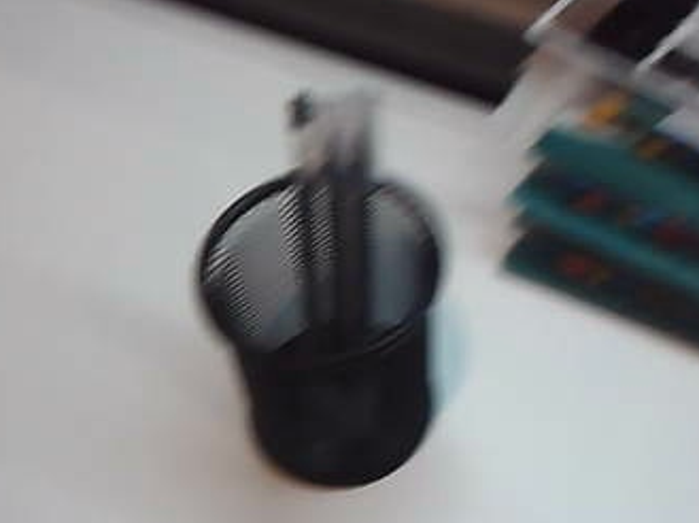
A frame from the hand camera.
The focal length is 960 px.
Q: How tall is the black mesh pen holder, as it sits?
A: About 0.099m.
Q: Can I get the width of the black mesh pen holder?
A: About 0.074m.
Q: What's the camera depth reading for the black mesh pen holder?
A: About 0.381m.
